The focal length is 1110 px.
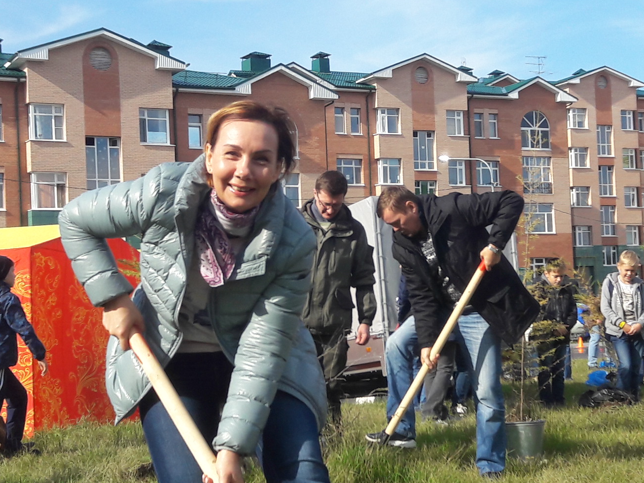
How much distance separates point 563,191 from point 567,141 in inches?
125

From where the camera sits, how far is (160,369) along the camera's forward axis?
10.4 feet

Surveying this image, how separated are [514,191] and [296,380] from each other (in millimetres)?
4191

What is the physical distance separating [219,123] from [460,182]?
194 ft

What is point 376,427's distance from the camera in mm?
8342

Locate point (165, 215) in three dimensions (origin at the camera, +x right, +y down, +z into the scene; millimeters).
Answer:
(-447, -73, 3182)

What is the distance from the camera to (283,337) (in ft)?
10.4

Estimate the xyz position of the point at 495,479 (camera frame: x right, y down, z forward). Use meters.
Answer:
(1.01, 1.38, 6.43)

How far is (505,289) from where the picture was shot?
23.4ft

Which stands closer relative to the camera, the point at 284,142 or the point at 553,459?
the point at 284,142

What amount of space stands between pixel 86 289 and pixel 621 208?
69.9m

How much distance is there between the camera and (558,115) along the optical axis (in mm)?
67374

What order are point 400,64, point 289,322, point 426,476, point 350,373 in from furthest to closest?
point 400,64 > point 350,373 > point 426,476 > point 289,322

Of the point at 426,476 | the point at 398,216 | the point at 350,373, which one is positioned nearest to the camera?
the point at 426,476

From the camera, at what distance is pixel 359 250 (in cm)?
813

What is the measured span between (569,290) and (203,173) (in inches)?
441

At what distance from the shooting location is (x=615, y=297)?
13154mm

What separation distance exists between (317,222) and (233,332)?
16.1 feet

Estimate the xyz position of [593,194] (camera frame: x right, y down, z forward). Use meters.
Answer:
(16.96, -2.89, 69.15)

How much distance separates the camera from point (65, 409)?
11.0m

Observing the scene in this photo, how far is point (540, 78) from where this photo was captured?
6611 centimetres

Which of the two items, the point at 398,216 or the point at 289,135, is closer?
the point at 289,135

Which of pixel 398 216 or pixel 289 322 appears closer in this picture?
pixel 289 322
